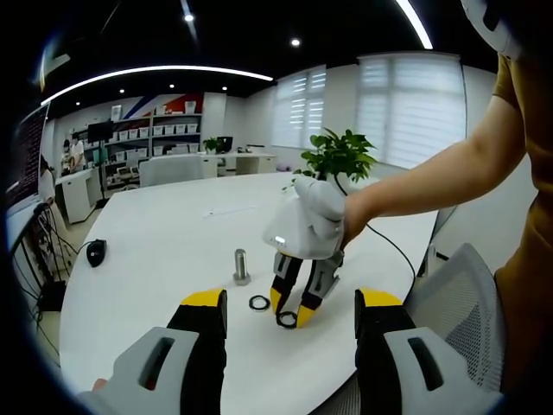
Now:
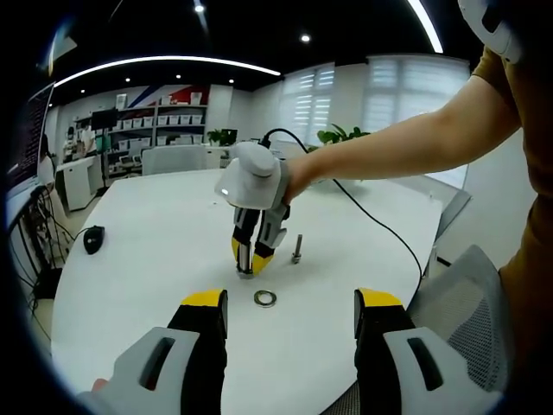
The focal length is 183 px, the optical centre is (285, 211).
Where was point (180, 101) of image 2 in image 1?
[174, 110]
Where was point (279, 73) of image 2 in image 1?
[272, 79]
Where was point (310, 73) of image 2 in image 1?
[302, 76]
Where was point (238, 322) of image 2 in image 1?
[235, 327]
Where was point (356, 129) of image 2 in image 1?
[348, 131]
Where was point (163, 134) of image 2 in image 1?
[159, 144]
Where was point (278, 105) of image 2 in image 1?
[272, 111]
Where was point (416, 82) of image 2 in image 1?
[407, 80]
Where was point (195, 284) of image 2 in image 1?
hidden
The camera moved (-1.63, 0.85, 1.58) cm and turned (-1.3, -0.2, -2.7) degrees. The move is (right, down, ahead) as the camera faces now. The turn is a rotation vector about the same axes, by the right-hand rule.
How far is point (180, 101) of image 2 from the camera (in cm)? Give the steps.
Same point in image 1: (174, 110)
Lens distortion: too large to triangulate
Depth by eye ≈ 344.7 cm
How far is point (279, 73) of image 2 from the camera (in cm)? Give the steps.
Same point in image 1: (272, 79)
Lens distortion: too large to triangulate
Depth by eye ≈ 361.6 cm
